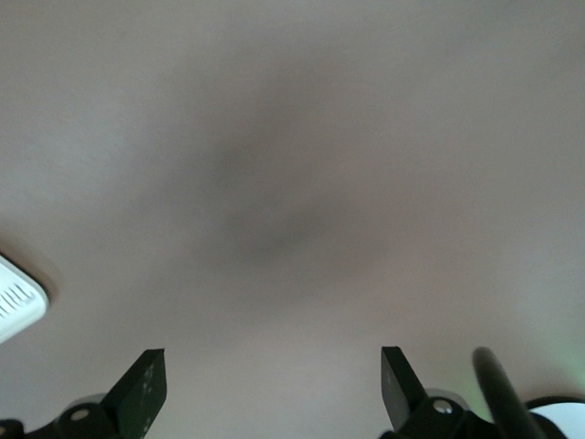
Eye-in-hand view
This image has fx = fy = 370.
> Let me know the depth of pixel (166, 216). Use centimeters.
Its depth is about 35.4 centimeters.
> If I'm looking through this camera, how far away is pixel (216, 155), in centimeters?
Maybe 32.1 centimeters.
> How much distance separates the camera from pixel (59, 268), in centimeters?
Somewhere near 39.1 centimeters.
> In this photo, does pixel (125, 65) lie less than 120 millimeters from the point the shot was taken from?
No
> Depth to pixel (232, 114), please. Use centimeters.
Around 30.2 centimeters.
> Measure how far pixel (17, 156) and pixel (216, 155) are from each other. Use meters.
It comes to 0.178 meters.
